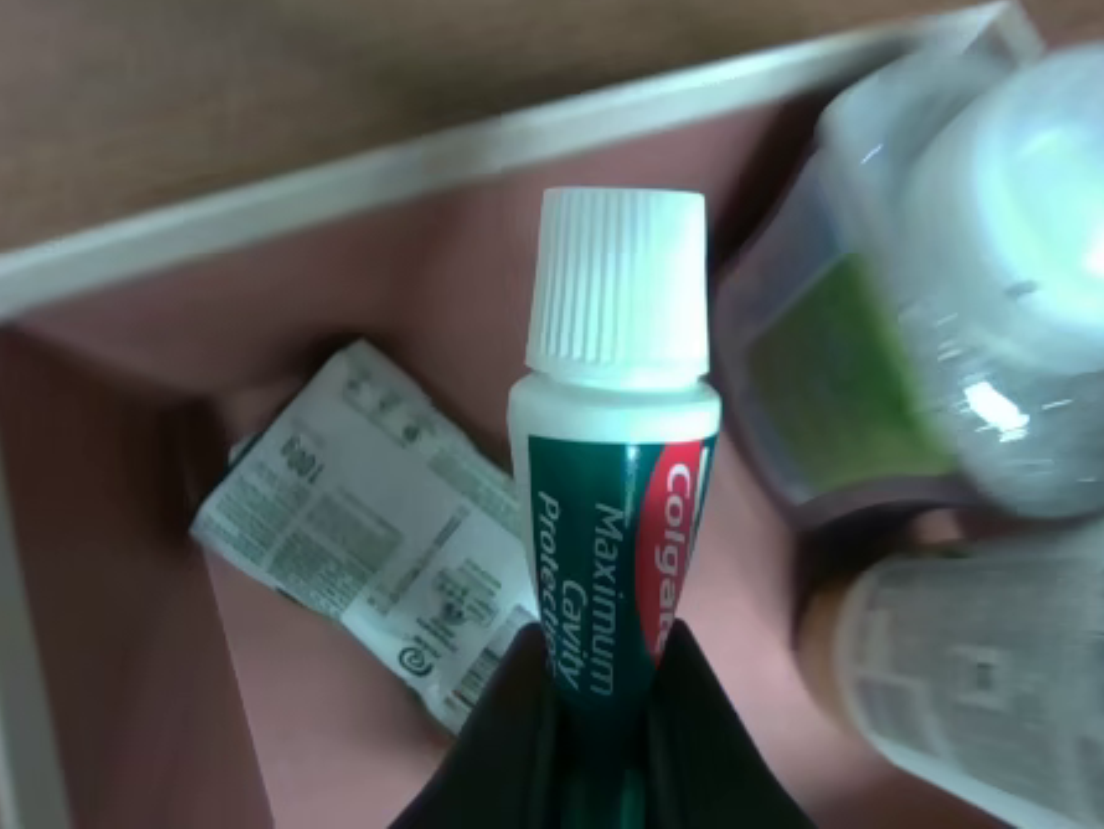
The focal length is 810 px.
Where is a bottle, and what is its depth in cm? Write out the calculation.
Location: (616, 403)
Edges: (615, 189), (615, 755)
Size in pixels = 755 - 189 = 566 px
True size ~ 5.3 cm
Distance = focal length * true size / size in pixels = 810 * 5.3 / 566 = 7.6 cm
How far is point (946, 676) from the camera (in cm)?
13.5
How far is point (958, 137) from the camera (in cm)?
11.2
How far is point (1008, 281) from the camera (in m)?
0.11
